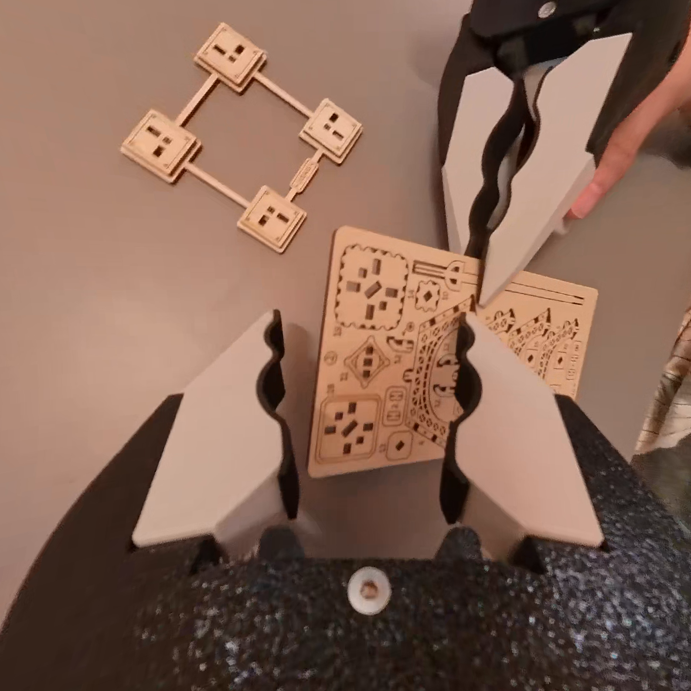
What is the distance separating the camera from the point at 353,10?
0.201m

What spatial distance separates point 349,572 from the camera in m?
0.052

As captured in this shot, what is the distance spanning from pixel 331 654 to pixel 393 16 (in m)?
0.282

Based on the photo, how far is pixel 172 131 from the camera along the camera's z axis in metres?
0.174

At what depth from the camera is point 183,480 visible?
0.072m

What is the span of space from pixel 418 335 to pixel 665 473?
0.807 feet

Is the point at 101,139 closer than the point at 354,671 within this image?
No

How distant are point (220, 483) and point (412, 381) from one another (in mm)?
91

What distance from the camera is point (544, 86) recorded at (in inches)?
5.21

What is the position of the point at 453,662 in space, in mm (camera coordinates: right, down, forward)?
(14, 39, 42)

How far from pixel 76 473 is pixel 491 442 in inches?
6.86

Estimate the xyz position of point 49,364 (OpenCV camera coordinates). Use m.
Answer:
(-0.127, 0.009, 0.163)

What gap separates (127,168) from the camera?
17.5 cm

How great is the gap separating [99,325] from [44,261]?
0.035m

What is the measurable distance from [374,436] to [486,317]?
0.073 m

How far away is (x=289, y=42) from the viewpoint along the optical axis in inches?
7.61

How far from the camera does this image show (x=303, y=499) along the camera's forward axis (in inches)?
6.94

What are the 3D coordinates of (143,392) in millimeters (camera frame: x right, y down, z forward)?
(-91, 22, 169)

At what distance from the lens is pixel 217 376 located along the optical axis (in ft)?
0.328

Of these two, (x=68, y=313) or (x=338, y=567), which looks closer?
(x=338, y=567)
